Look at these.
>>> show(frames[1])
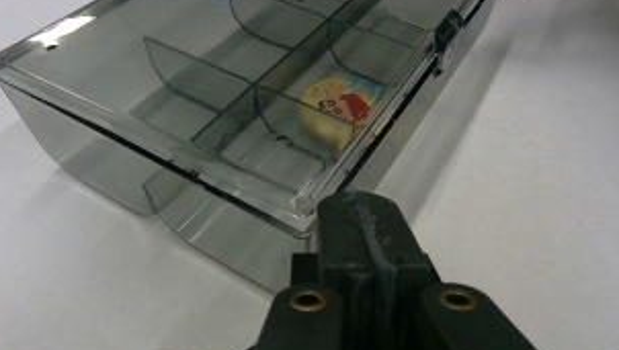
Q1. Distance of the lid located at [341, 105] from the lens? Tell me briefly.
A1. The camera is 7.7 inches from the lid located at [341, 105].

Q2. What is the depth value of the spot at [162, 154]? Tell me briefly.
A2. Looks like 4.9 inches.

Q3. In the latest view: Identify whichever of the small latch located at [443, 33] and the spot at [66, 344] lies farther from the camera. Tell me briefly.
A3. That's the small latch located at [443, 33].

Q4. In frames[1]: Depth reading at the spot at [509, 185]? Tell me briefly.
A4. The spot at [509, 185] sits about 7.1 inches away.

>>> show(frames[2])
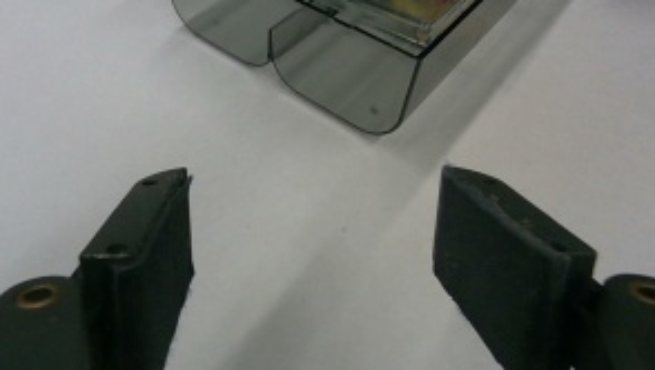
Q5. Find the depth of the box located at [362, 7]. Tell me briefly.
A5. I'd estimate 6.2 inches.

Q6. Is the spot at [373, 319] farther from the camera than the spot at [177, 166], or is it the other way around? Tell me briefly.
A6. That would be the spot at [177, 166].

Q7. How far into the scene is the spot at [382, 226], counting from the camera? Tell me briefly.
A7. The spot at [382, 226] sits about 6.6 inches away.

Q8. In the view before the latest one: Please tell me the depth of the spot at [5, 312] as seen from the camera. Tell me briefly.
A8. I'd estimate 5.6 inches.

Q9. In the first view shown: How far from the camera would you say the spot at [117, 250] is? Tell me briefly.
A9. 6.2 inches.

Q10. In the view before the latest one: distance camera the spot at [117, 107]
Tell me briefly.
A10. I'd say 7.9 inches.

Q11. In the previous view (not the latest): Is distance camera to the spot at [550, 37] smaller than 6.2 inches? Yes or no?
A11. No

